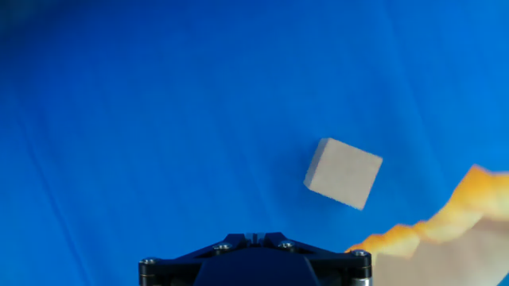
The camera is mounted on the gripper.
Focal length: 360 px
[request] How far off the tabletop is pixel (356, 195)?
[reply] 2.4 in
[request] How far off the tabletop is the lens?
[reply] 17.2 in
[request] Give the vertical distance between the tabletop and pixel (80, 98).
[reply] 0.0 in
